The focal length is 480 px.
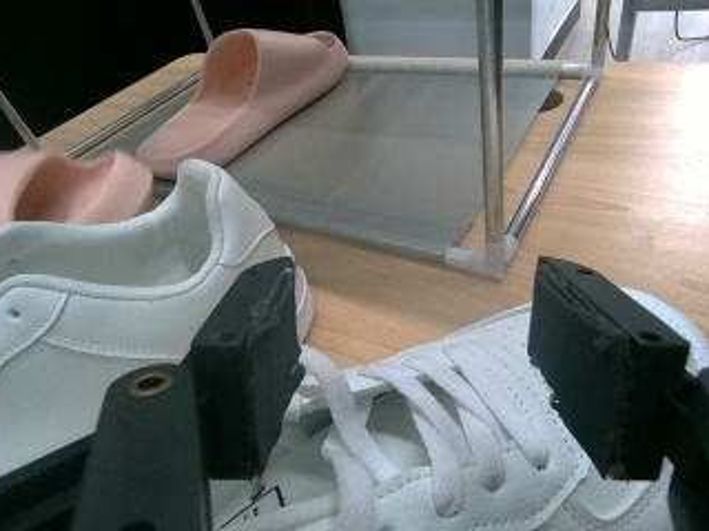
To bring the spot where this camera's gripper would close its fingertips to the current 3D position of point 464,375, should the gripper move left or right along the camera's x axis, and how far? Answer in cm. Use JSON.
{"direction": "right", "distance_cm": 2.0}

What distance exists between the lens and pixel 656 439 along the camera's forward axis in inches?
2.77

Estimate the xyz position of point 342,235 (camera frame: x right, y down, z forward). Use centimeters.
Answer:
(-0.8, -2.0, 32.4)

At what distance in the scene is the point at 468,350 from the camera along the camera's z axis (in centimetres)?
15.5

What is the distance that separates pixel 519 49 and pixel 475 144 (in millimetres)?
1493

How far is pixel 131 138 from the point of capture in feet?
1.738

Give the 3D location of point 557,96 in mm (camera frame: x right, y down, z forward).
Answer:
(173, -145, 402)

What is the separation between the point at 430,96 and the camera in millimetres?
447

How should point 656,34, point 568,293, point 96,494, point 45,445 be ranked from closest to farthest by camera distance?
point 96,494
point 568,293
point 45,445
point 656,34

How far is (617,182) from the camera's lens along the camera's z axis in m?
0.308

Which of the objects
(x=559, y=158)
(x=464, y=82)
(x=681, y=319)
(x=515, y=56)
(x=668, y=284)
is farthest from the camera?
(x=515, y=56)

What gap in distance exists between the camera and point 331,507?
0.104 m

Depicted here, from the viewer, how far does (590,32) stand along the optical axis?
1.957 meters

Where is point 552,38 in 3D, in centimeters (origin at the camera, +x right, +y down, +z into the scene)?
(77.4, -88.6, 183.8)

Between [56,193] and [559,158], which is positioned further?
[559,158]

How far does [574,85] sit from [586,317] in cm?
40.2

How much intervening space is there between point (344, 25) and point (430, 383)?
1.880 metres

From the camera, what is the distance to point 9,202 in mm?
271

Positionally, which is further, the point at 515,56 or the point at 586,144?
the point at 515,56

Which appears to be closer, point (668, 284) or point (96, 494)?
point (96, 494)

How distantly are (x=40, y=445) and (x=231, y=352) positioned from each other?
6.44 inches

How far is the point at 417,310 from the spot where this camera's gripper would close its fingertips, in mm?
158

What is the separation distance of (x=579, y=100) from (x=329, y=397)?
1.159 ft

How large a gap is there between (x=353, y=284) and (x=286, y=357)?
0.203 m

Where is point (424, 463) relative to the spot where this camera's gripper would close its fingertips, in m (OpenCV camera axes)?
(0.006, 0.050, 0.023)

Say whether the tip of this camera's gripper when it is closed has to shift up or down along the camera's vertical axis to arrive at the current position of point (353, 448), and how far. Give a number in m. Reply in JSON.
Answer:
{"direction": "down", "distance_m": 0.041}

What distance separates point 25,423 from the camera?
18.6 cm
